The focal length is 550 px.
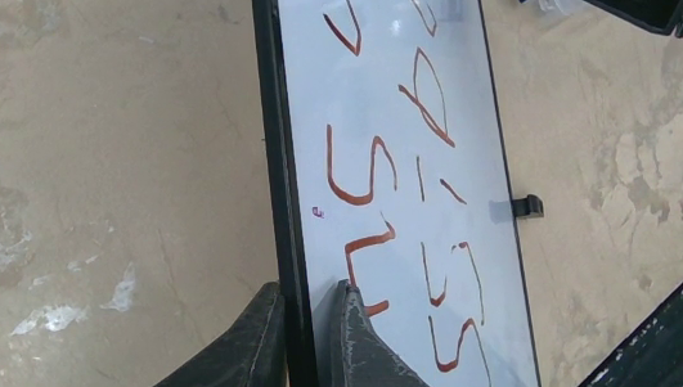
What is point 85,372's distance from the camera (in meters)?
0.316

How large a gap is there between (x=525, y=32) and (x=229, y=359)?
1.379ft

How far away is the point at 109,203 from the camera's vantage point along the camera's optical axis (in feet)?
1.088

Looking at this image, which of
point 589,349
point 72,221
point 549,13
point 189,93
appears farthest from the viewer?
point 549,13

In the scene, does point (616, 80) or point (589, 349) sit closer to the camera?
point (589, 349)

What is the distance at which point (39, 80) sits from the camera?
0.328 m

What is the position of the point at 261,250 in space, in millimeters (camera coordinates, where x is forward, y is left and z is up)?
(356, 52, -37)

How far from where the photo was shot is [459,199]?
0.271 metres

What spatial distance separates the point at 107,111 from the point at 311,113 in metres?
0.234

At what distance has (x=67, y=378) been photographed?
313mm

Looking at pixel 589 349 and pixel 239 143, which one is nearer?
pixel 239 143

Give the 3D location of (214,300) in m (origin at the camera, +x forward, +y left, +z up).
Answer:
(0.343, 0.080, -0.067)

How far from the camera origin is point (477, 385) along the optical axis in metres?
0.251

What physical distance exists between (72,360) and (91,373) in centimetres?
1.3

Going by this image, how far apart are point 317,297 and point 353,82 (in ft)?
0.247

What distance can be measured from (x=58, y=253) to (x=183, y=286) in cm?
7.3

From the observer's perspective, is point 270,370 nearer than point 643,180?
Yes

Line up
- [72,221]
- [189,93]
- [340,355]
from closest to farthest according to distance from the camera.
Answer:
1. [340,355]
2. [72,221]
3. [189,93]

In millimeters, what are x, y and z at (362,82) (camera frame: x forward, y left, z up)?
(185, -7, 37)

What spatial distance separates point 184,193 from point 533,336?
0.895ft

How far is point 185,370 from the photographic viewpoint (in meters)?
0.087

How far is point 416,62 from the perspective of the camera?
0.243 metres

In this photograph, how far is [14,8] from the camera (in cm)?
32.9
